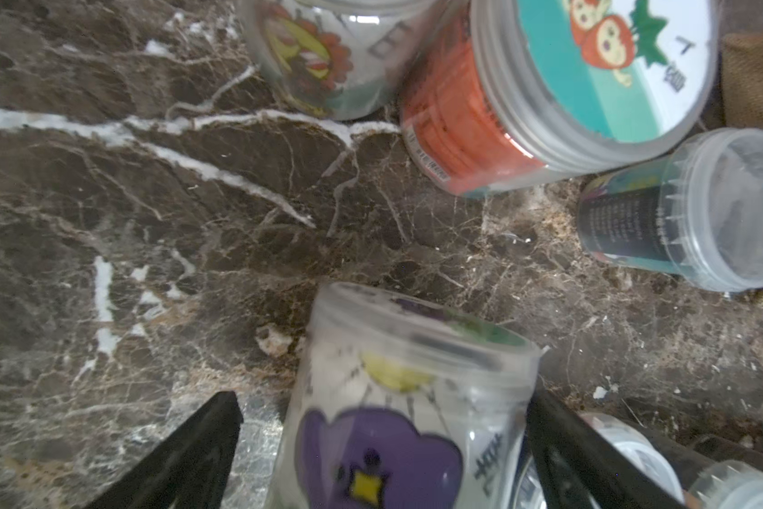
### What lateral offset separates the tipped purple-flower jar at (398,413) from the gripper's fingertips (millimetres)? Leave out the unit. Use signs: + is right.
4

